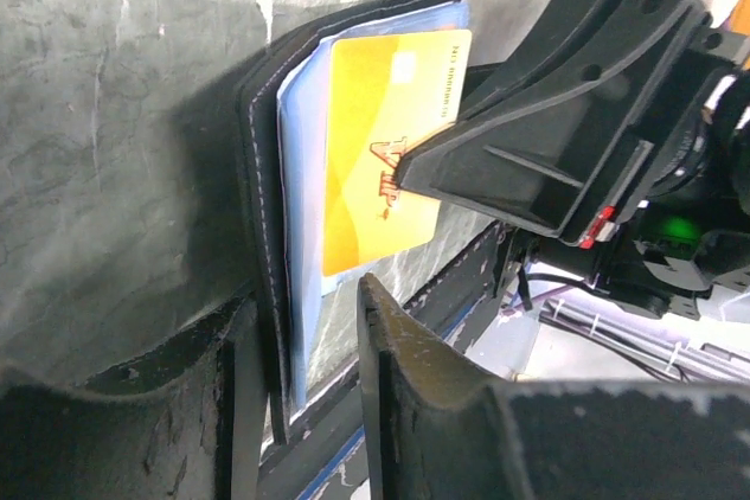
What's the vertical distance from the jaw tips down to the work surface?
I'd estimate 23 mm.
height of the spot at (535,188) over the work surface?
Its height is 53 mm.
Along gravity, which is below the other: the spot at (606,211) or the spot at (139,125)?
The spot at (139,125) is lower.
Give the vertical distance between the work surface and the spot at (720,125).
Its height is 108 mm.
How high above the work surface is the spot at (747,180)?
Its height is 126 mm.
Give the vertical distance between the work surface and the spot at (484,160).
It's 38 mm up.
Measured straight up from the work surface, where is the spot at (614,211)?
It's 83 mm up.
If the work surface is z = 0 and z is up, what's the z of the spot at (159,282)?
Its height is 0 mm.
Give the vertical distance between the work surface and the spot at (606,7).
It's 55 mm up.
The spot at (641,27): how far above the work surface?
Its height is 72 mm.
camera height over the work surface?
It's 98 mm up.
